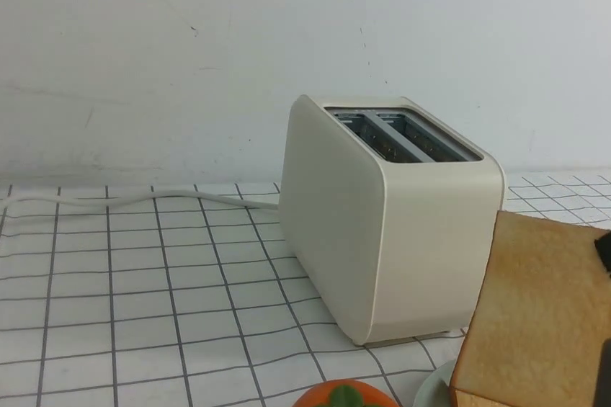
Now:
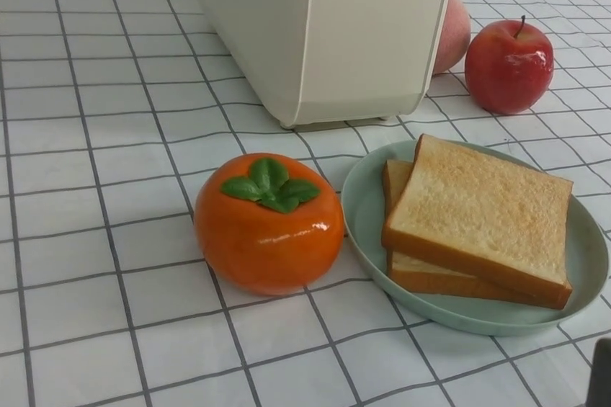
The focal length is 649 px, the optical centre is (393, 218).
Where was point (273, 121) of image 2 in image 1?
[346, 339]
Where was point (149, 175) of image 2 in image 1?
[237, 399]
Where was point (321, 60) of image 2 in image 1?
[390, 287]
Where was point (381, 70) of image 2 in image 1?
[444, 292]
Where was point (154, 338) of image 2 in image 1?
out of view
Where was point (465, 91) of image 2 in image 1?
hidden
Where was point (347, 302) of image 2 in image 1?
out of view
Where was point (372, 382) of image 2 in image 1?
out of view
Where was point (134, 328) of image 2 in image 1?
out of view
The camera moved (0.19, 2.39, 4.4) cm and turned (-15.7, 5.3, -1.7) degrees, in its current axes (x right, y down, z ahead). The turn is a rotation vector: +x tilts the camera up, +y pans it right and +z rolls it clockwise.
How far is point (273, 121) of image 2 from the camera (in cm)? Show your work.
Same point in image 1: (346, 339)
Lens distortion: small
Corrected for the turn = (346, 339) rotated by (15.7, -5.3, 1.7) degrees = (285, 158)
Disparity in y = 158 - 121 = 37 px
Pixels from centre = 158 - 218 = -60 px
Depth = (focal length * move down - pixels from centre * move ahead) / disparity = (649 * 2.39 - (-60) * 4.4) / 37 = (1551.11 - (-264)) / 37 = 1815.11 / 37 = 49.1 cm
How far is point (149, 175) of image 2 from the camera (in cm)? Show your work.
Same point in image 1: (237, 399)
Lens distortion: small
Corrected for the turn = (237, 399) rotated by (15.7, -5.3, 1.7) degrees = (176, 213)
Disparity in y = 213 - 175 = 38 px
Pixels from centre = 213 - 218 = -5 px
Depth = (focal length * move down - pixels from centre * move ahead) / disparity = (649 * 2.39 - (-5) * 4.4) / 38 = (1551.11 - (-22)) / 38 = 1573.11 / 38 = 41.4 cm
